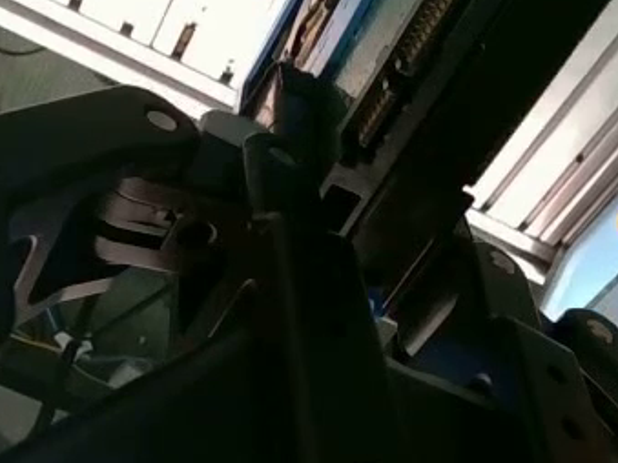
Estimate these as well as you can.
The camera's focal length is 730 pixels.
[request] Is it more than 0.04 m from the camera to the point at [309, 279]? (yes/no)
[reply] Yes.
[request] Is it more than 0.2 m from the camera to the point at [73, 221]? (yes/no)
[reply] No.
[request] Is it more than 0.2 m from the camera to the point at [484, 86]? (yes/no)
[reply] No.
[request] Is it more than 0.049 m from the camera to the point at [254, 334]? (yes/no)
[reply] Yes.
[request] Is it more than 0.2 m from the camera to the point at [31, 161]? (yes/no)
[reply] No.
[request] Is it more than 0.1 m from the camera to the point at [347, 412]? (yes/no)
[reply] No.
